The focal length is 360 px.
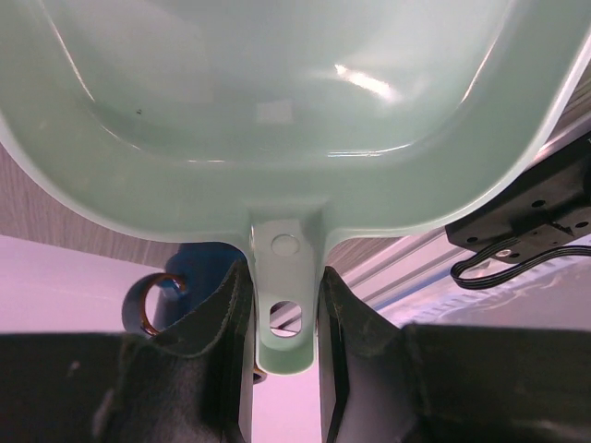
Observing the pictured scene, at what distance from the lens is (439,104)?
0.116 metres

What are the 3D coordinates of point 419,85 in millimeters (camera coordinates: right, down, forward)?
(39, -43, 113)

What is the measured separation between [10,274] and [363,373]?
30.7 cm

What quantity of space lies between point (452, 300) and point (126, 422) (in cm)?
30.8

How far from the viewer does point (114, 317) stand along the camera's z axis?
312 millimetres

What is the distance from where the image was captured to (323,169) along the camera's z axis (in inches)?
4.85

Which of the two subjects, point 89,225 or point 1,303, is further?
point 1,303

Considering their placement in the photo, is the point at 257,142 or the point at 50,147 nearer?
the point at 50,147

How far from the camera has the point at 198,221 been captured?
11.1cm

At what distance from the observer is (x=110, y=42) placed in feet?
0.333

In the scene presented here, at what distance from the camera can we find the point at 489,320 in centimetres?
33.8

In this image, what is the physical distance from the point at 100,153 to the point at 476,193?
0.372ft

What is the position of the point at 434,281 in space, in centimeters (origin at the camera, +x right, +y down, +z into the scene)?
(10.4, 4.4, 27.1)

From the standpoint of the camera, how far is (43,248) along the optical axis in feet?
0.771

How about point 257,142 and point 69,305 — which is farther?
point 69,305

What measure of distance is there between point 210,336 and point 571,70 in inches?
4.12

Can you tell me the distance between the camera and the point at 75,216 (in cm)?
20.4
